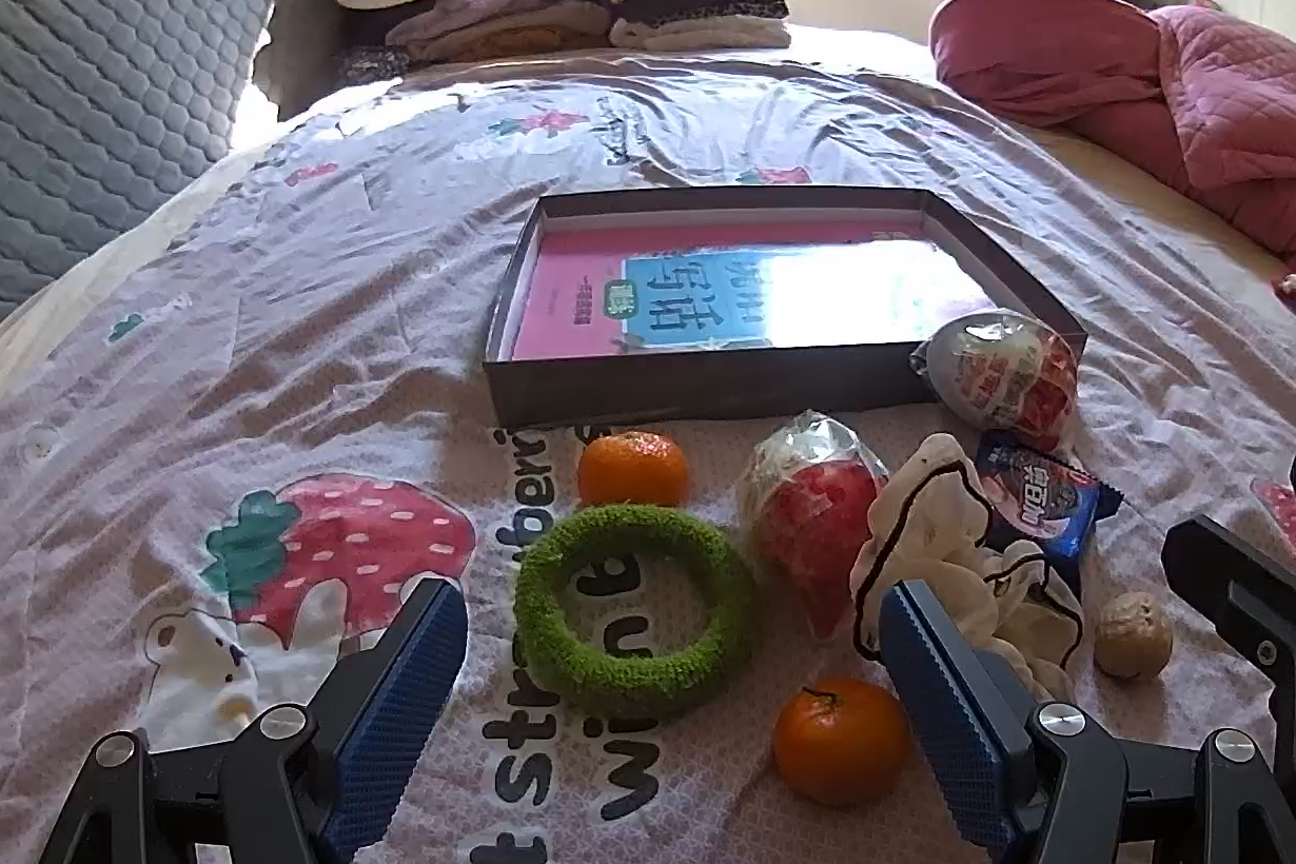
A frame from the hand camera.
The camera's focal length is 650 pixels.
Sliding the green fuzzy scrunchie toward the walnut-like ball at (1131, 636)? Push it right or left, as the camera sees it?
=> right
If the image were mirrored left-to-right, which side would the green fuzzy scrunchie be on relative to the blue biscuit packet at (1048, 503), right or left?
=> right
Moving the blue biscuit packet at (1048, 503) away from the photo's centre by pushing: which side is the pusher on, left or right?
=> left
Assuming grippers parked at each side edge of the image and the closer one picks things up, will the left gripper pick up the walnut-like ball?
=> no
